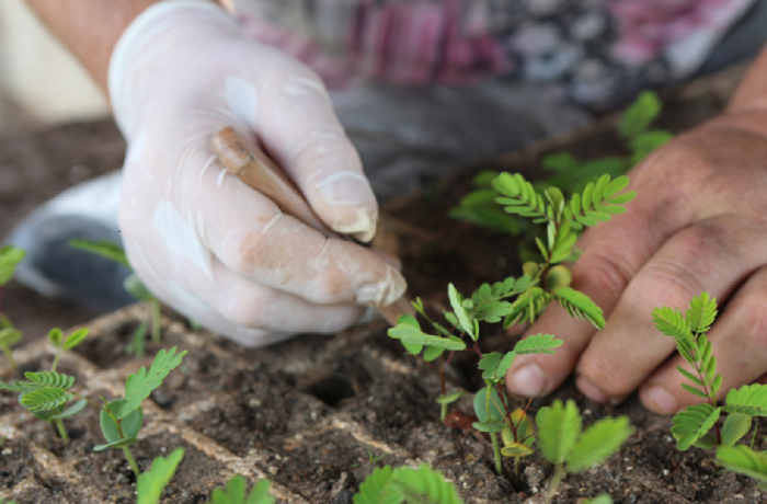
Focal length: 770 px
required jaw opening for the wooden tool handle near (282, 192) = 1.0 cm
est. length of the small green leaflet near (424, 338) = 2.6 cm
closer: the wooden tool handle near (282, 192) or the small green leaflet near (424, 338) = the small green leaflet
